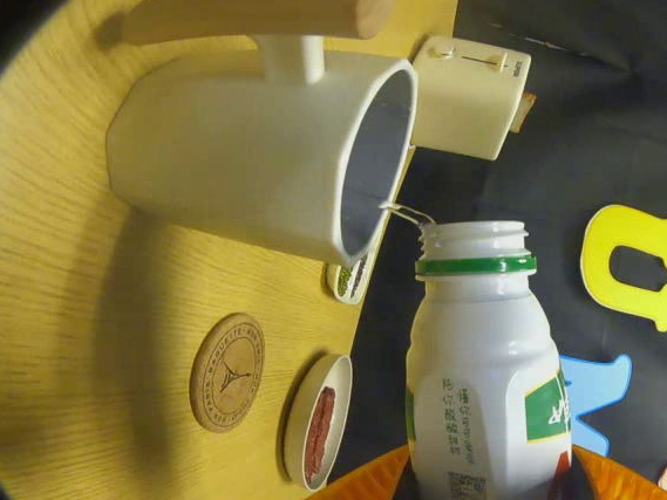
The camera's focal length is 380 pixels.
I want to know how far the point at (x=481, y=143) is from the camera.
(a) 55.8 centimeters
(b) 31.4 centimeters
(a)
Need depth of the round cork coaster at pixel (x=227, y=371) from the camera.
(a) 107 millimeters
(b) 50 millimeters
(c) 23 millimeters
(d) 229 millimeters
(d)
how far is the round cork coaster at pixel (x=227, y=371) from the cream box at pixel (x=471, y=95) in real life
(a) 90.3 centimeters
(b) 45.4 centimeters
(b)
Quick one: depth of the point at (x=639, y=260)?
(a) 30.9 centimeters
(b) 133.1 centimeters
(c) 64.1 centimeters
(c)
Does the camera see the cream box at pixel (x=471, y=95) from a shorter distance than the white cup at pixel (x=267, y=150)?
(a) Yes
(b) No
(b)
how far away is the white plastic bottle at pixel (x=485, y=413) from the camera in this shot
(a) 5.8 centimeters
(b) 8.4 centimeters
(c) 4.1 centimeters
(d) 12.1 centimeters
(b)
